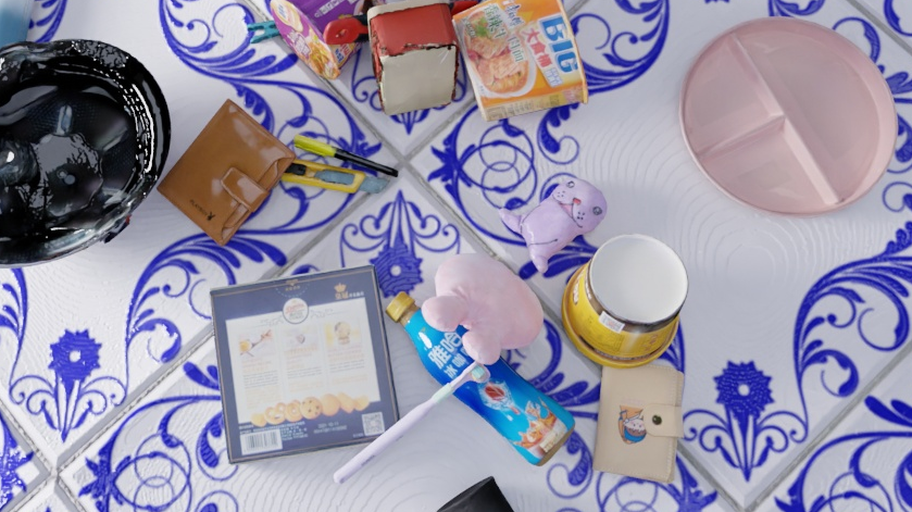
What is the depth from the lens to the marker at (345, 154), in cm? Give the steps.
Opposite edges: (293, 139), (398, 174)
Physical span across the view ≈ 12.3 cm
Apparent span = √((398 - 293)² + (174 - 139)²) = 111 px
Focal length ≈ 1000 px
Depth = focal length · physical span / apparent span = 1000 · 12.3 / 111 = 110.8 cm
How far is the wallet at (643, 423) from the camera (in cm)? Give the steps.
Opposite edges: (652, 363), (653, 481)
Physical span across the view ≈ 12.0 cm
Apparent span = √((653 - 652)² + (481 - 363)²) = 118 px
Depth = focal length · physical span / apparent span = 1000 · 12.0 / 118 = 101.7 cm
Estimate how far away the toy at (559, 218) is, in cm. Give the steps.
Opposite edges: (526, 248), (602, 194)
Physical span across the view ≈ 10.0 cm
Apparent span = √((602 - 526)² + (248 - 194)²) = 93 px
Depth = focal length · physical span / apparent span = 1000 · 10.0 / 93 = 107.5 cm
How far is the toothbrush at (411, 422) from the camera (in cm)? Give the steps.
Opposite edges: (332, 477), (482, 366)
Physical span across the view ≈ 18.5 cm
Apparent span = √((482 - 332)² + (477 - 366)²) = 187 px
Depth = focal length · physical span / apparent span = 1000 · 18.5 / 187 = 98.9 cm
